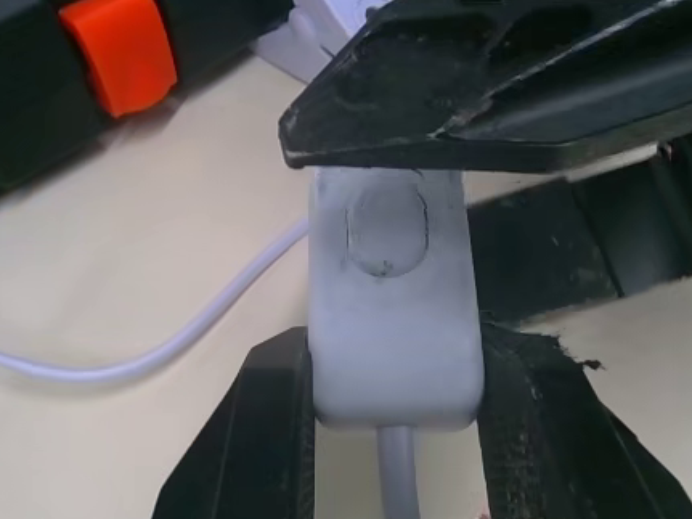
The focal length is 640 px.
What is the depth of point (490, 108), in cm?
6.9
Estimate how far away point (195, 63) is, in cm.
24.1
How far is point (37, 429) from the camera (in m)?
0.18
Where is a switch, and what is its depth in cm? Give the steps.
Location: (390, 296)
Edge pixels: (309, 298), (474, 298)
Size in the image = 474 - 309 = 165 px
Real size ≈ 2.3 cm
Depth = focal length × real size / size in the image = 640 × 2.3 / 165 = 8.9 cm
